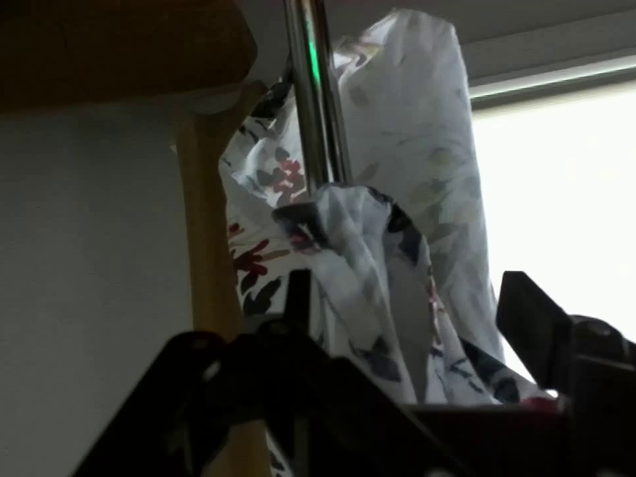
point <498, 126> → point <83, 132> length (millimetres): 1263
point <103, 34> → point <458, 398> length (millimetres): 1145
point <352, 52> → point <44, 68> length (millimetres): 1081
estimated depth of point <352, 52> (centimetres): 30
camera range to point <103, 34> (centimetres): 107
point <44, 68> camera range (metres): 1.12
